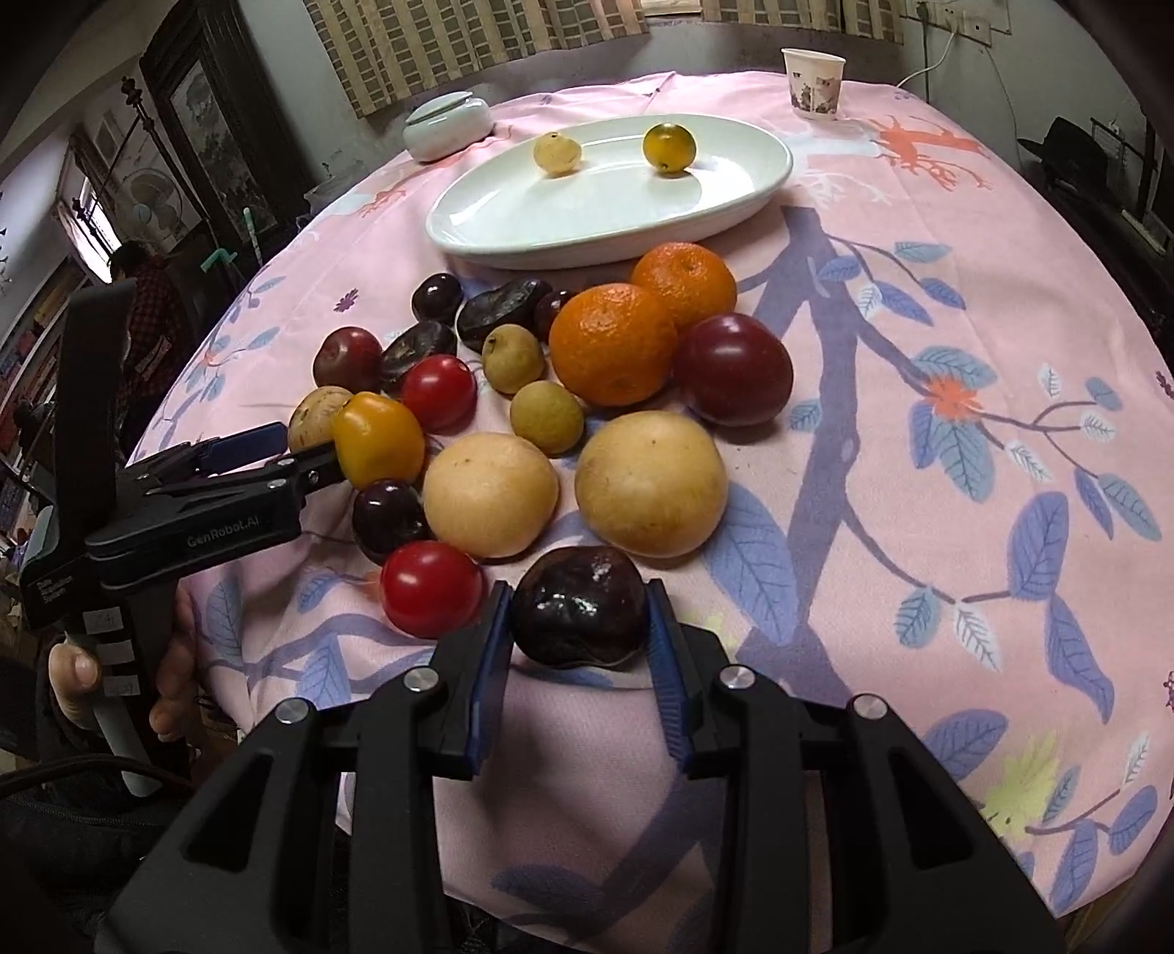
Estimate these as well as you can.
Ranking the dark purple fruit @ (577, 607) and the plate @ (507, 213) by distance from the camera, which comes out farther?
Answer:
the plate
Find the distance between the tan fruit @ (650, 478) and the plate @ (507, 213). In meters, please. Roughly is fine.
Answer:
0.28 meters
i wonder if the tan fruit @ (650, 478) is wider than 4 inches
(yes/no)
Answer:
no
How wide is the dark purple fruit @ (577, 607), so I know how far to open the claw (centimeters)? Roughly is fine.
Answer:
3 centimeters
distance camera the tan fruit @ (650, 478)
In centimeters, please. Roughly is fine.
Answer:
12 centimeters
